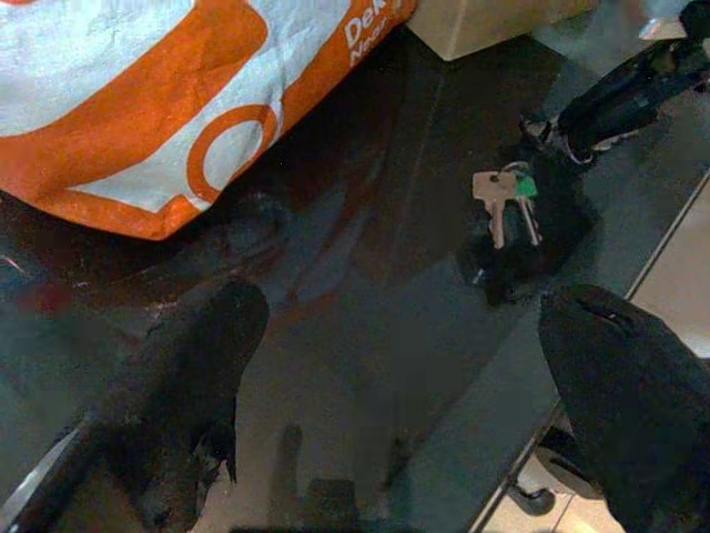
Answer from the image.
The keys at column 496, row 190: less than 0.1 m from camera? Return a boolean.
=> False
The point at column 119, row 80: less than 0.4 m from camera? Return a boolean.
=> True
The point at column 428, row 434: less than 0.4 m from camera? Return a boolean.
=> True
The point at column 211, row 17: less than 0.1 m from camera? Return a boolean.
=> False
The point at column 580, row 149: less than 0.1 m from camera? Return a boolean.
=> False
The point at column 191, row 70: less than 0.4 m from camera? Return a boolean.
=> True
